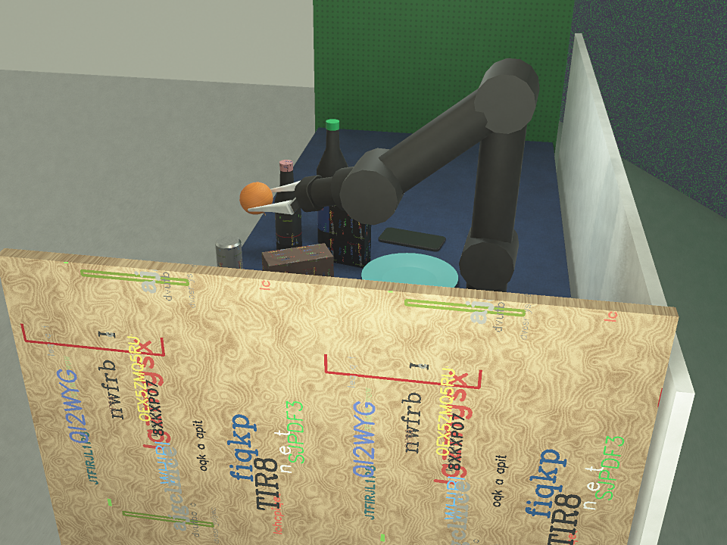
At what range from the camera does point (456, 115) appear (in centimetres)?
138.2

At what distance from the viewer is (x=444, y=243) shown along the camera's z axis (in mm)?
2007

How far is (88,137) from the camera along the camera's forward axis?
5.28m

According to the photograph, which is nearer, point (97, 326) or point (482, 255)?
point (97, 326)

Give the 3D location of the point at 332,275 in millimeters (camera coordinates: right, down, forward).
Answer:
(-67, 7, 1801)

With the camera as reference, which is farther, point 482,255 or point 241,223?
point 241,223

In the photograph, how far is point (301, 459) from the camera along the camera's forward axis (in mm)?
1066

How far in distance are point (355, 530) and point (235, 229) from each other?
3122 millimetres

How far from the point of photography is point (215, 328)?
38.94 inches

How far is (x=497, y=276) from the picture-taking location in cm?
150.8

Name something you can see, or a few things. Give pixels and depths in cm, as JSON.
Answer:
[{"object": "phone", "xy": [412, 239], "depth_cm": 200.5}]

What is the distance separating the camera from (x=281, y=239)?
1.90 m

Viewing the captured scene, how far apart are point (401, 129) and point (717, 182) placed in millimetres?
2356

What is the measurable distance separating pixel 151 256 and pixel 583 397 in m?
3.16

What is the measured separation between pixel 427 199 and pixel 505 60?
2.769 ft

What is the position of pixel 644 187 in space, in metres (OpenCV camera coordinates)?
(1.575, -0.478, 4.657)

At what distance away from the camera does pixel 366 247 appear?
6.166ft

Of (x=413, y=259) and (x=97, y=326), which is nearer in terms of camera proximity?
(x=97, y=326)
